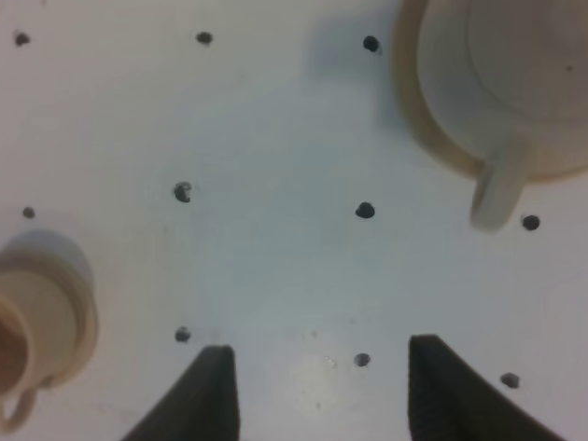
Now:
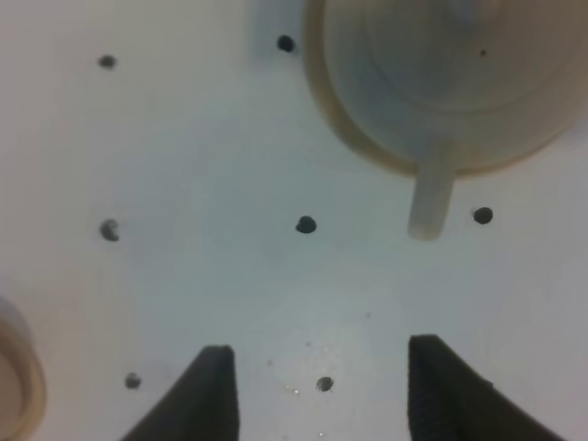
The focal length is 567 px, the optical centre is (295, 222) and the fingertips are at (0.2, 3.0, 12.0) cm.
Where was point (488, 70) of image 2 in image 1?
[572, 84]
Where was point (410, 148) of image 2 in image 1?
[488, 146]
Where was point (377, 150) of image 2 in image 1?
[447, 148]
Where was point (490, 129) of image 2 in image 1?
[564, 137]
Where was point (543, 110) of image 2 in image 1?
out of view
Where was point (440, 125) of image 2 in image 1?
[520, 128]
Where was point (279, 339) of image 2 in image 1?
[325, 314]
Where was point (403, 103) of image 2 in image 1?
[489, 104]
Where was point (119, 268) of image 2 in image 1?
[186, 229]
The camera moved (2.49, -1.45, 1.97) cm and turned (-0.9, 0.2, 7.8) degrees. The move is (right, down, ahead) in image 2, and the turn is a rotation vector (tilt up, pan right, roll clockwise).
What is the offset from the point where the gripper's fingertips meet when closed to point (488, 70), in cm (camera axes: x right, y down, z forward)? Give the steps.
Match in image 1: (572, 84)
Lens distortion: small
Corrected for the turn = (572, 84) rotated by (0.9, -0.2, -7.8) degrees = (549, 38)
Parallax in x = 549 − 488 = 61 px
Pixels from centre = 549 − 295 = 254 px
Depth = (focal length × move right − pixels from centre × move ahead) / parallax = (567 × 2.49 − 254 × 1.97) / 61 = (1411.83 − 500.38) / 61 = 911.45 / 61 = 14.9 cm
Right of the camera = (x − centre x) × depth / focal length = (488 − 295) × 14.9 / 567 = 5.1 cm
Down from the camera = (y − centre y) × depth / focal length = (70 − 222) × 14.9 / 567 = -4.0 cm
Offset = (right, down, depth) − fingertips = (5.1, -4.0, 14.9) − (0.2, 3.0, 12.0) = (4.9, -7.0, 2.9) cm
Is that point where the fingertips would close? no
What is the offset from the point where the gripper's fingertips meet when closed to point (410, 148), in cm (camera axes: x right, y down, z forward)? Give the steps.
Match in image 1: (488, 146)
Lens distortion: small
Corrected for the turn = (488, 146) rotated by (0.9, -0.2, -7.8) degrees = (474, 112)
Parallax in x = 474 − 410 = 64 px
Pixels from centre = 474 − 295 = 179 px
Depth = (focal length × move right − pixels from centre × move ahead) / parallax = (567 × 2.49 − 179 × 1.97) / 64 = (1411.83 − 352.63) / 64 = 1059.2 / 64 = 16.6 cm
Right of the camera = (x − centre x) × depth / focal length = (410 − 295) × 16.6 / 567 = 3.4 cm
Down from the camera = (y − centre y) × depth / focal length = (148 − 222) × 16.6 / 567 = -2.2 cm
Offset = (right, down, depth) − fingertips = (3.4, -2.2, 16.6) − (0.2, 3.0, 12.0) = (3.2, -5.2, 4.6) cm
Is that point where the fingertips would close? no
